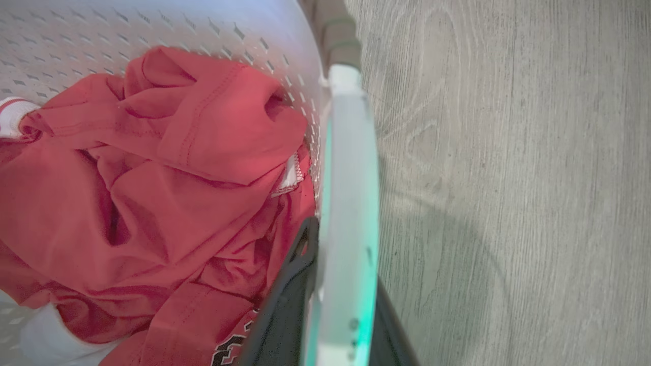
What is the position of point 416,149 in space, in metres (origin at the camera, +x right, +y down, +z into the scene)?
(0.082, -0.029, 0.222)

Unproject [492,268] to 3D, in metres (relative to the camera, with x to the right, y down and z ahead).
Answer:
(0.145, 0.074, 0.211)

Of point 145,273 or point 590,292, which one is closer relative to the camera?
point 145,273

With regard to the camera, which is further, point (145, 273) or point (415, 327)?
point (415, 327)

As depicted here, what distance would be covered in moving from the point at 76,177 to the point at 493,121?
1.045 feet

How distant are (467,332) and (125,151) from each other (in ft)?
0.94

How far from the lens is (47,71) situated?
164mm

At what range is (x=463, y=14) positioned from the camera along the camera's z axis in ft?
0.75

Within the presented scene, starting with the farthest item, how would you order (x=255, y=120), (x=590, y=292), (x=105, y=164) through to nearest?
(x=590, y=292), (x=105, y=164), (x=255, y=120)

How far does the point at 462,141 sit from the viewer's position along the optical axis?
22.1 cm

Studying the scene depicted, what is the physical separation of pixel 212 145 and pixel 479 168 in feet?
0.70

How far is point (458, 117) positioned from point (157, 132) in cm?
23.3

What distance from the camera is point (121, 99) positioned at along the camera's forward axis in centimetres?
15.7

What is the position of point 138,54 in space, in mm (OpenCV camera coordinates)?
(-111, -77, 147)

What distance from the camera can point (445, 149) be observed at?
0.725 ft

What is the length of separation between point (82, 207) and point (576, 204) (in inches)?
14.88

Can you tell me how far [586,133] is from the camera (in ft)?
0.70

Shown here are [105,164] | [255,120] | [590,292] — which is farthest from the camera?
[590,292]

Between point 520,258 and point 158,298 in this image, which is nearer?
point 158,298

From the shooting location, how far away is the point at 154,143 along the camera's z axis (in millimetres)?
146

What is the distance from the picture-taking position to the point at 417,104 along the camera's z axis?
22.5 centimetres

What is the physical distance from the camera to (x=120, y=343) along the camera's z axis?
15.7 cm

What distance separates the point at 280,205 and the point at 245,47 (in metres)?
0.10
